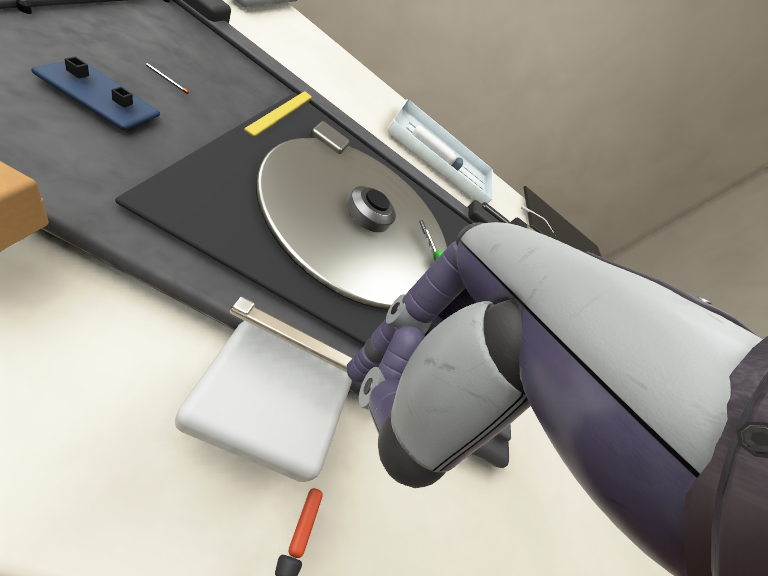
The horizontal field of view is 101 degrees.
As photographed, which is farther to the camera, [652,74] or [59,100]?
[652,74]

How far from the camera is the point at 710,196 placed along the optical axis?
225.8cm

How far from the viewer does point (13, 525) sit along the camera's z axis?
20.7 centimetres

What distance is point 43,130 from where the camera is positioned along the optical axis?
1.053 ft

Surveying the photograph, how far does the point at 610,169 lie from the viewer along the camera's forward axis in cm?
228.9

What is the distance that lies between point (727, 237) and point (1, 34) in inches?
123.62

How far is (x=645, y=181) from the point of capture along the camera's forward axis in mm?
2289

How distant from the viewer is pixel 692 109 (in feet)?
6.41

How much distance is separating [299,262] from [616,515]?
0.36 m

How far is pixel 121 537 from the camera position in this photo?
0.23m

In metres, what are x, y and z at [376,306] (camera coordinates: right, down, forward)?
(-0.010, 0.024, 0.415)

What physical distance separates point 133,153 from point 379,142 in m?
0.45

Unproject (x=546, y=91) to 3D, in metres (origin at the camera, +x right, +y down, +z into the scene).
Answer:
(1.064, -1.287, 2.063)

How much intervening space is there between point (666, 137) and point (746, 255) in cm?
87.8

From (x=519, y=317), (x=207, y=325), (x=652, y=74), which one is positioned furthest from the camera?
(x=652, y=74)

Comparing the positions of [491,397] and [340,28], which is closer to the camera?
[491,397]

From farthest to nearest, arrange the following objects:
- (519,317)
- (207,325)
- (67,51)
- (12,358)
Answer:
1. (67,51)
2. (207,325)
3. (12,358)
4. (519,317)

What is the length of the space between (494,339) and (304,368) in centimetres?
23.9

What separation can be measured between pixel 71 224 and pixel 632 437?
41.4 centimetres

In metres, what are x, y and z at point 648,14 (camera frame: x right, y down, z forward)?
(1.449, -1.498, 1.725)

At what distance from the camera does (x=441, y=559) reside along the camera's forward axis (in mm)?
340

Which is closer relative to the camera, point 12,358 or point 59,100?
point 12,358

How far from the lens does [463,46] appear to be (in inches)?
78.91
